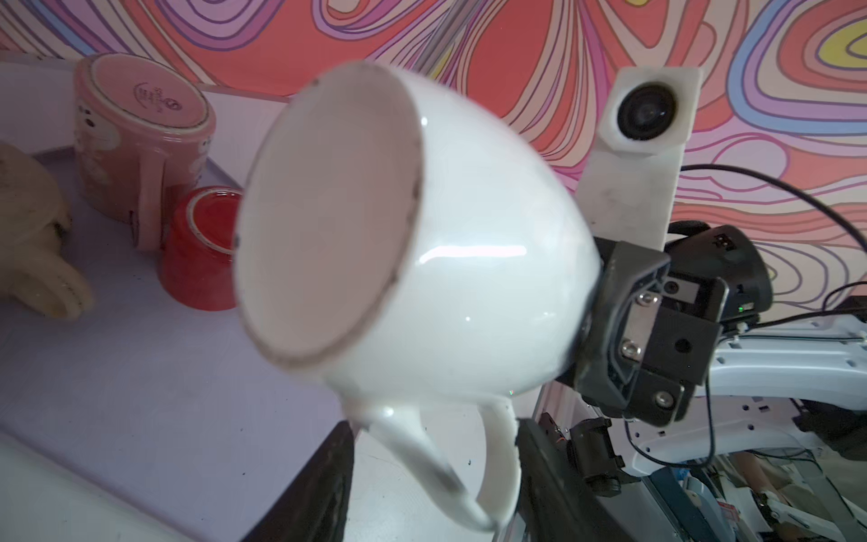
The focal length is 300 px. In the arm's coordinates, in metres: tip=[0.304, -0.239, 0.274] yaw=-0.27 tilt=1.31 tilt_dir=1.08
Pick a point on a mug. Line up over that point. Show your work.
Mug: at (146, 119)
Spot straight below the gripper: (219, 524)
Offset right in the picture ≈ -0.174 m
Offset up in the picture ≈ 0.211 m
Picture right, in the arm's axes = (cos(yaw), sin(yaw)) = (cos(-0.27), sin(-0.27)) = (0.964, -0.267)
Picture up, in the arm's axes = (-sin(yaw), cos(yaw)) = (0.267, 0.964)
Move = offset right * picture right + offset up * picture up = -0.174 * (0.964, -0.267) + 0.211 * (0.267, 0.964) = (-0.111, 0.250) m
New position = tip + move = (0.304, -0.239) + (-0.111, 0.250) = (0.193, 0.011) m
Distance to move = sqrt((-0.111)^2 + 0.250^2) = 0.274 m
Lined up before the move (within 0.02 m)? 0.274 >= 0.02, so no
